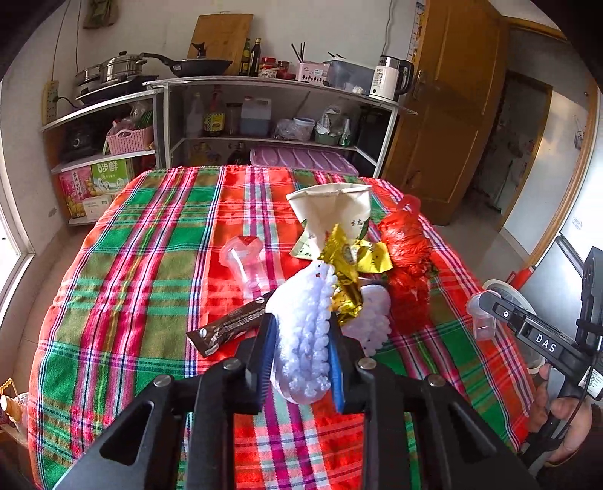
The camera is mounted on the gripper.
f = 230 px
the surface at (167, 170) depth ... 37.6 cm.
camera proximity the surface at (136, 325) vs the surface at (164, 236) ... The surface at (136, 325).
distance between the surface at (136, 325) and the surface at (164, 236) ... 12.7 cm.
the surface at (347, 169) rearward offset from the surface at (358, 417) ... 95.3 cm.
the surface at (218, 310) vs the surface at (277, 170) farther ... The surface at (277, 170).
